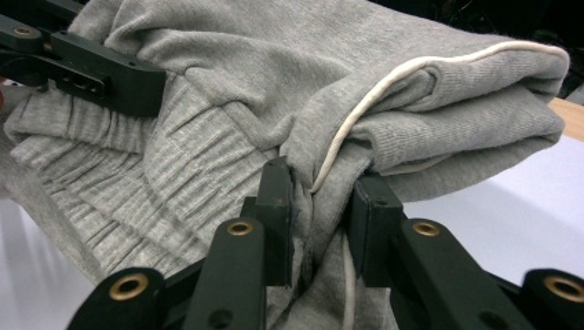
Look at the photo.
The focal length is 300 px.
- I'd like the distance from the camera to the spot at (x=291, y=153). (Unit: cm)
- 9.3 centimetres
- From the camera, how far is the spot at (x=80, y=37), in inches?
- 4.8 inches
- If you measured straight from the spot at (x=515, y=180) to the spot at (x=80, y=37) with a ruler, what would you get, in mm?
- 319 millimetres
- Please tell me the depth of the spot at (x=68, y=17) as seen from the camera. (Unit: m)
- 0.143 metres
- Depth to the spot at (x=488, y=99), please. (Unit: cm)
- 8.9 centimetres
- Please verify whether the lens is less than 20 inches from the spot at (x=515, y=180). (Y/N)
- Y
